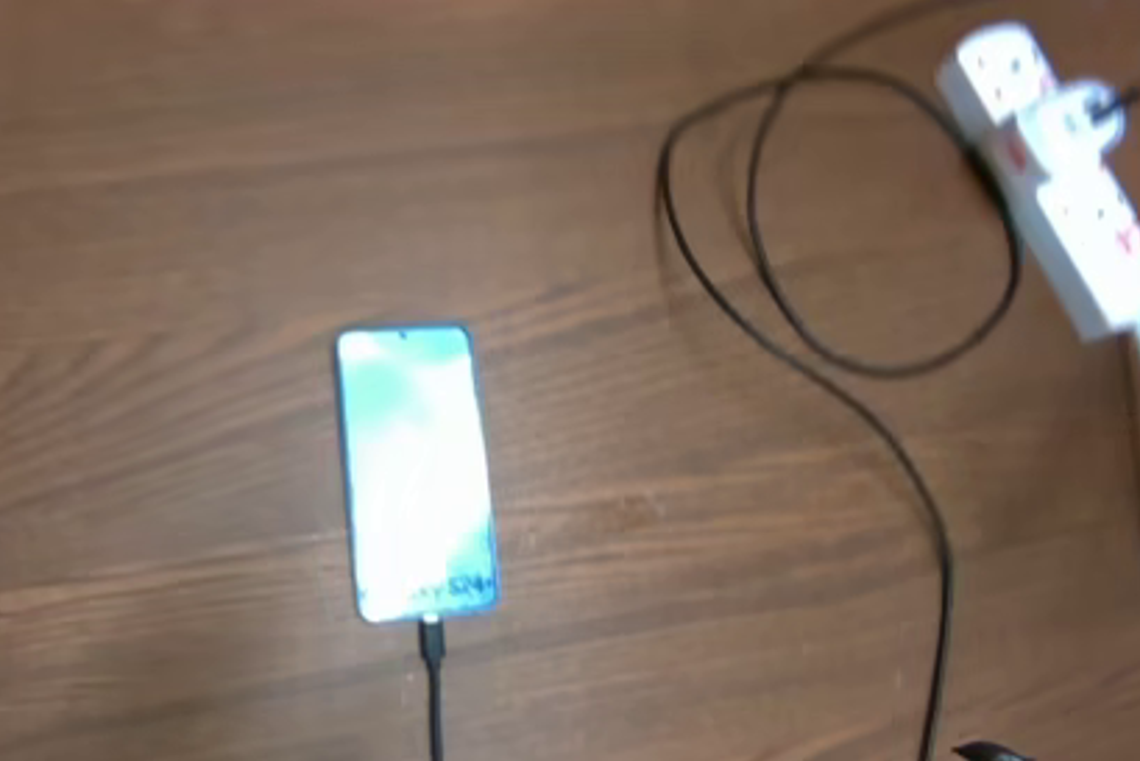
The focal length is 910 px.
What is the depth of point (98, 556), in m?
0.461
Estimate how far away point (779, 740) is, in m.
0.510
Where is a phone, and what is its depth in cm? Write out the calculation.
Pixel: (405, 372)
Edge pixels: (407, 331), (429, 614)
Size in pixels = √((429 − 407)² + (614 − 331)²) = 284 px
Real size ≈ 15.4 cm
Depth = focal length × real size ÷ size in pixels = 910 × 15.4 ÷ 284 = 49.3 cm
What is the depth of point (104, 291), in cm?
48.1
